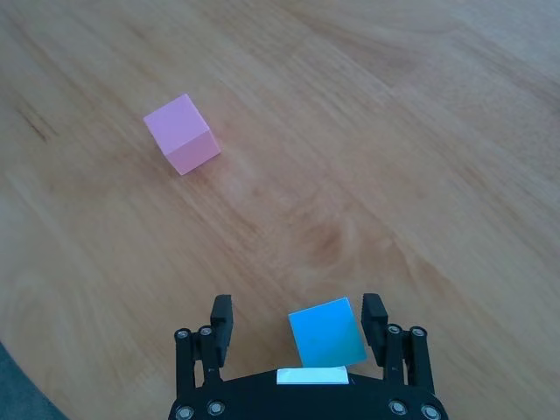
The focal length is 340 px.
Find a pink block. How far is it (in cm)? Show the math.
Pixel: (181, 133)
Opposite edges: (164, 105), (200, 164)
Apparent size = √((200 - 164)² + (164 - 105)²) = 69 px
Actual size ≈ 4.1 cm
Depth = focal length × actual size / apparent size = 340 × 4.1 / 69 = 20.2 cm
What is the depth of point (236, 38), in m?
0.252
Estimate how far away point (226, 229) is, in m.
0.212
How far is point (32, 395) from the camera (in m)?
0.194
